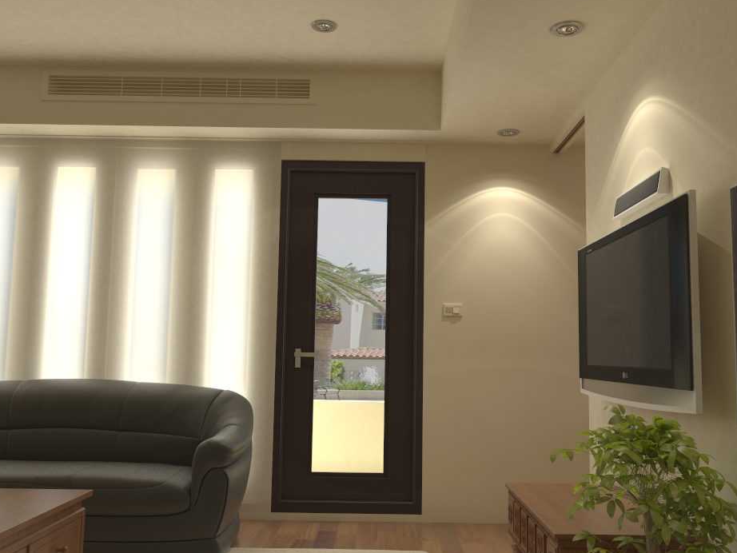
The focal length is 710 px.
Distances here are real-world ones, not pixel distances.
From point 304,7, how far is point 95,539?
306cm

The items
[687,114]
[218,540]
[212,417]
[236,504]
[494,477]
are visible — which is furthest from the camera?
[494,477]

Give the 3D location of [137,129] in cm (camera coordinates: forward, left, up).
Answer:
(484, 156, 99)

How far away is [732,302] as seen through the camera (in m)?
2.31

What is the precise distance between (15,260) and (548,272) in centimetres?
369

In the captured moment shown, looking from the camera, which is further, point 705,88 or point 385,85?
point 385,85

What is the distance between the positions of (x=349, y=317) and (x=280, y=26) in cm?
195

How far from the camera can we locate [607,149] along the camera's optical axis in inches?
144

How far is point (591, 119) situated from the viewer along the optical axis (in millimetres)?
3938

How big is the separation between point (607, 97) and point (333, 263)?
7.08 feet

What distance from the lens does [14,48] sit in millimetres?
4534

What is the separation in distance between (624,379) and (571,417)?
1.88 meters

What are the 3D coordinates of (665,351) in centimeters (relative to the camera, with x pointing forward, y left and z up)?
(257, -109, -27)

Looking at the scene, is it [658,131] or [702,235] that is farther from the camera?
[658,131]

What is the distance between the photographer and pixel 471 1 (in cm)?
310

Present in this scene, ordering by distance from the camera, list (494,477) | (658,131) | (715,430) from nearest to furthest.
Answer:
(715,430) < (658,131) < (494,477)

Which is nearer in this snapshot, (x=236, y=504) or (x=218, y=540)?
(x=218, y=540)

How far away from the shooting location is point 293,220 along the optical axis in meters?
4.99

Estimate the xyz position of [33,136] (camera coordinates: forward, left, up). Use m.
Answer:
(5.01, 2.33, 0.98)

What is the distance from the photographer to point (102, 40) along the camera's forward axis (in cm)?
439

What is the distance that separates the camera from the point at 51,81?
4.79m

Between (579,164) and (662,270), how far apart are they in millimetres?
2513

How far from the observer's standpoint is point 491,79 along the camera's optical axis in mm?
3830
